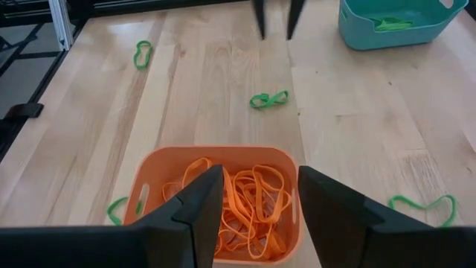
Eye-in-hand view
How far sideways must you move the gripper to be aligned with the orange basket at 286,165 in inches?
=> 1.4 in to the right or so.
Tell the distance of the fingers tips to the teal basket at 393,21. (in inches)
=> Looks like 17.2 in.
The orange basket at 286,165: still ahead of the fingertips after they advance 8 in in the direction they face? Yes or no?
=> No.
